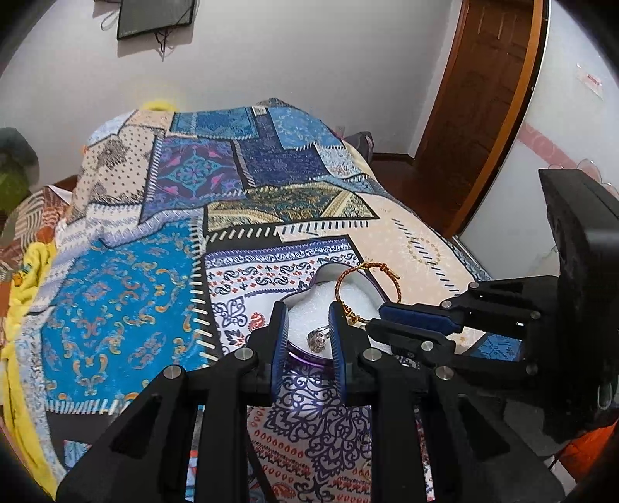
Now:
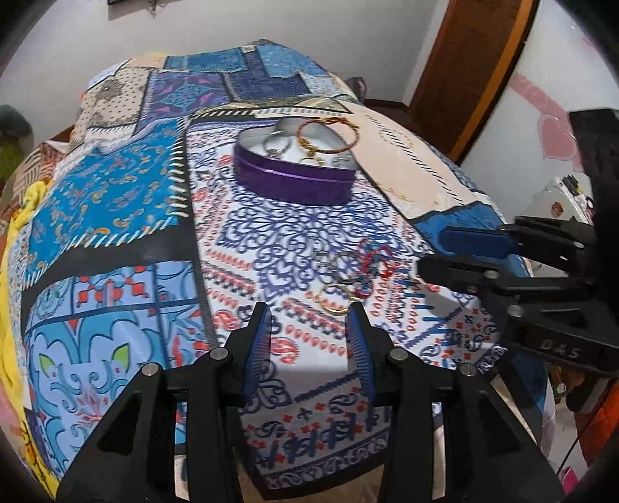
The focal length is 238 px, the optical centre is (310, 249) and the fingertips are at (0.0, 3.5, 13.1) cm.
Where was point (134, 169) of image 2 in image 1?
[148, 303]
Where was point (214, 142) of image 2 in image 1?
[240, 287]
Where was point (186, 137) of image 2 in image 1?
[207, 276]
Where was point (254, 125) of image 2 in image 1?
[282, 259]
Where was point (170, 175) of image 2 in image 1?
[198, 338]
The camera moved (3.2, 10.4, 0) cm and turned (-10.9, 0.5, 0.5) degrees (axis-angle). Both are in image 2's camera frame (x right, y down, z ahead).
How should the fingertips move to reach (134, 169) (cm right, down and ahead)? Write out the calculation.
Same point in image 1: (148, 303)
Lens distortion: too large to triangulate
Depth ≈ 19.0 cm
Right of the camera ≈ -18.6 cm
Down from the camera ≈ -8.4 cm
Offset = (right, down, depth) − fingertips = (-18.6, -8.4, 19.0) − (0.0, 3.5, 13.1) = (-18.6, -11.9, 5.9) cm
Would the fingertips close on that exact spot? no
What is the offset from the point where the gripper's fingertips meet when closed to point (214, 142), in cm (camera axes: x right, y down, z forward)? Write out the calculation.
Same point in image 1: (240, 287)
Lens distortion: too large to triangulate
Depth ≈ 20.9 cm
Right of the camera ≈ -9.6 cm
Down from the camera ≈ -10.8 cm
Offset = (right, down, depth) − fingertips = (-9.6, -10.8, 20.9) − (0.0, 3.5, 13.1) = (-9.6, -14.3, 7.8) cm
Would the fingertips close on that exact spot? no
